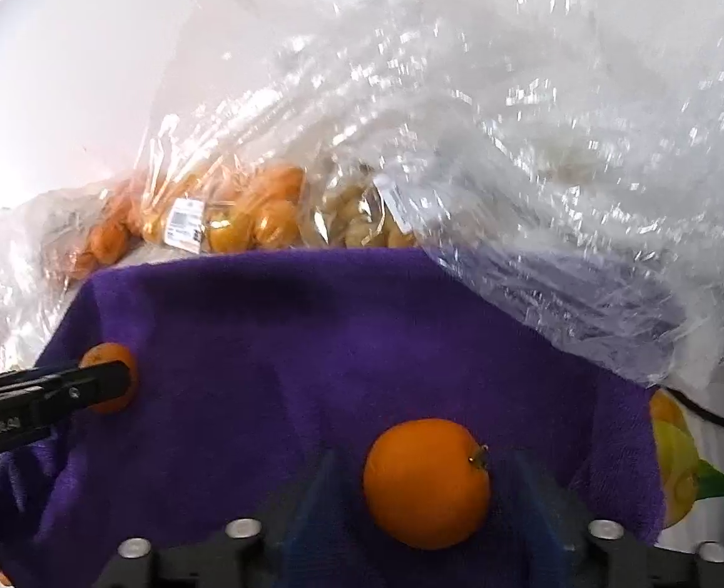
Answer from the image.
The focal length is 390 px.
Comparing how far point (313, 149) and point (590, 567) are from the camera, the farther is point (313, 149).
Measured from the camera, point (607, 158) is 136 mm away.
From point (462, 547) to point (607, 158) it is 168 mm.
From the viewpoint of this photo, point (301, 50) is 232 mm away.
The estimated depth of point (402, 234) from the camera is 199 mm.
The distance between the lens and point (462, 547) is 107 mm.
